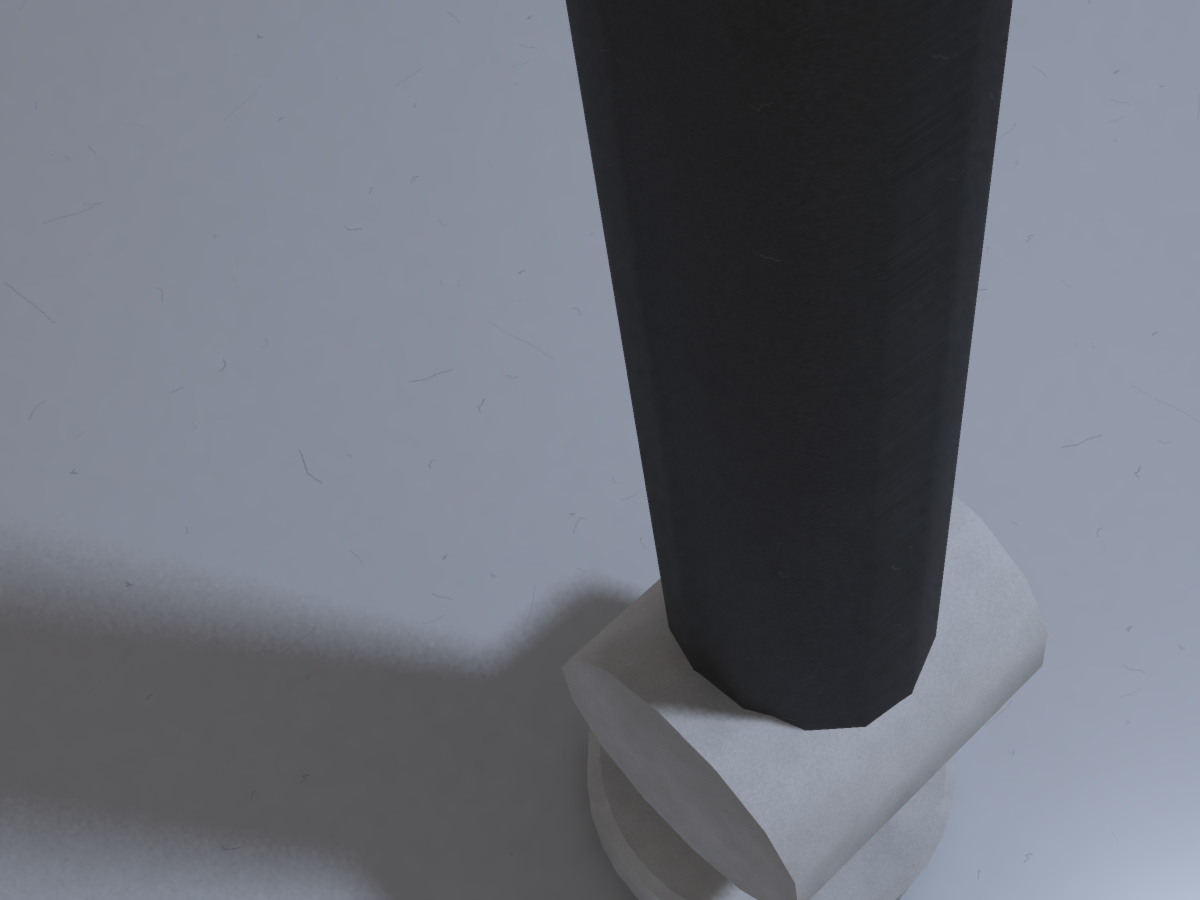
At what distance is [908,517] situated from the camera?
380 mm

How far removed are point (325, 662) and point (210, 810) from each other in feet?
0.214

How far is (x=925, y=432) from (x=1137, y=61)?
461 mm

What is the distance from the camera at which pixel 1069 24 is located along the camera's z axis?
76.1 centimetres

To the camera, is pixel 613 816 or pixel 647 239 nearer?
pixel 647 239

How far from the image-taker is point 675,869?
1.865ft

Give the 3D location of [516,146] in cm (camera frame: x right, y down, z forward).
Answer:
(-3.5, -12.7, 73.1)

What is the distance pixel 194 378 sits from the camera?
68.3 centimetres

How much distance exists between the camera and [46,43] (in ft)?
2.466

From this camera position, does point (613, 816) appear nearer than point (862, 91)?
No

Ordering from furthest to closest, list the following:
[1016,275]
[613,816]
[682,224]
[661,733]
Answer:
[1016,275], [613,816], [661,733], [682,224]

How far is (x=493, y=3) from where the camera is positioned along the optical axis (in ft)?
2.504

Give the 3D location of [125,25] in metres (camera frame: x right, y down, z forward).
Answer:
(-0.205, -0.183, 0.756)

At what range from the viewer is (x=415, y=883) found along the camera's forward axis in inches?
23.63

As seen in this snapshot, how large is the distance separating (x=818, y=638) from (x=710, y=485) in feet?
0.218

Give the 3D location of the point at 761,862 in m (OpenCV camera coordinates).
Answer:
(0.044, 0.111, 0.473)

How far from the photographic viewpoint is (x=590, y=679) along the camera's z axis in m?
0.487

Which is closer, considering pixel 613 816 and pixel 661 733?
pixel 661 733

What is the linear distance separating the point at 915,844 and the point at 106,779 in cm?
27.9

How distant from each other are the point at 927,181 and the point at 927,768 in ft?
0.792

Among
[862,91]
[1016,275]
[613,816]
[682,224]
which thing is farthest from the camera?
[1016,275]

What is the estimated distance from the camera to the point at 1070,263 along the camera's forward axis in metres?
0.709

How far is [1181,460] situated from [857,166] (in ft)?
1.444
